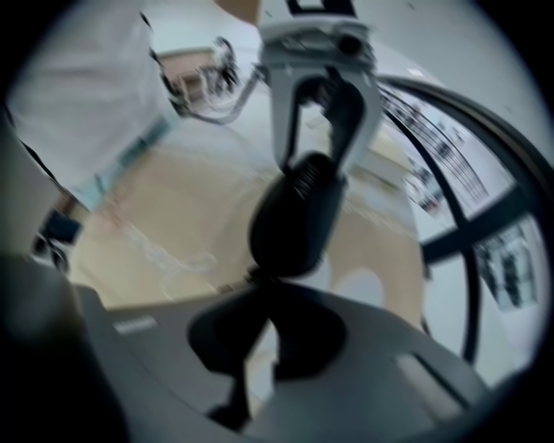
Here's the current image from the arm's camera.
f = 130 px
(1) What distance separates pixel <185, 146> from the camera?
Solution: Around 21.4 centimeters
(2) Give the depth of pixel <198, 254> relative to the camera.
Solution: Around 12.5 centimeters
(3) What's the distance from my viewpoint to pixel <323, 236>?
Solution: Around 10.3 centimeters
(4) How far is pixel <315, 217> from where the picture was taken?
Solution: Around 10.3 centimeters
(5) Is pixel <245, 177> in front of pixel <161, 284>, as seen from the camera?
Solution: No
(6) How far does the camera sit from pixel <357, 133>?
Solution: Around 9.1 centimeters
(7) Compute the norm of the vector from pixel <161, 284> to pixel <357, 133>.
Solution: Around 23.9 centimeters
